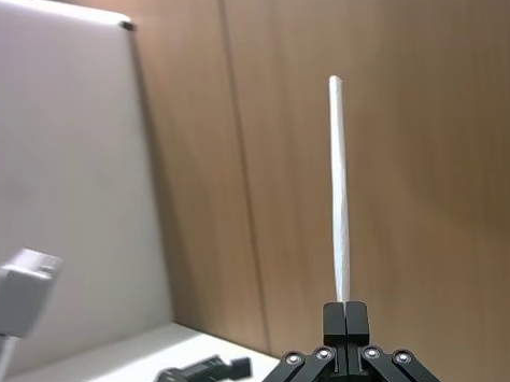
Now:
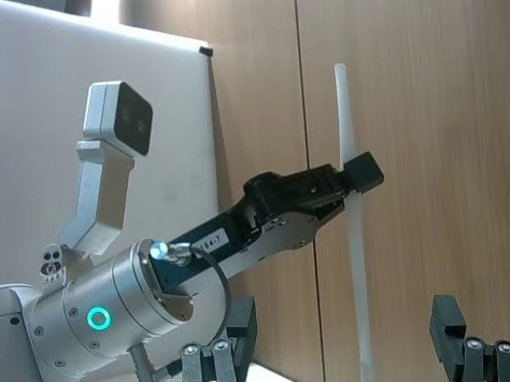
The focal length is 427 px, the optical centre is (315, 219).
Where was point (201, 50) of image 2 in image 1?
[123, 24]
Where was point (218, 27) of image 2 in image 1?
[139, 1]
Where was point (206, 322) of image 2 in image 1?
[149, 297]
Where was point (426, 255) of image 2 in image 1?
[351, 221]
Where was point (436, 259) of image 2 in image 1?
[359, 224]
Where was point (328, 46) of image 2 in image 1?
[252, 28]
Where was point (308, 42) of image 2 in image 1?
[232, 22]
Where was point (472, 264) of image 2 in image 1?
[389, 226]
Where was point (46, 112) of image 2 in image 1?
out of view
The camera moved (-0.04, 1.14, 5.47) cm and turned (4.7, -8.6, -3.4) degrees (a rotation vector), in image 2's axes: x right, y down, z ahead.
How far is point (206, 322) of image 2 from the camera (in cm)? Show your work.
In image 1: (149, 297)
Lens distortion: small
With the camera's turn undone = (149, 297) rotated by (-4.7, 8.6, 3.4) degrees = (212, 321)
Parallax in x = 212 - 206 = 6 px, too small to triangulate
Depth by eye ~ 95.5 cm
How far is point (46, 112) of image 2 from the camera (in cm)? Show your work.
In image 1: out of view, so can't triangulate
Depth by eye ~ 74.9 cm
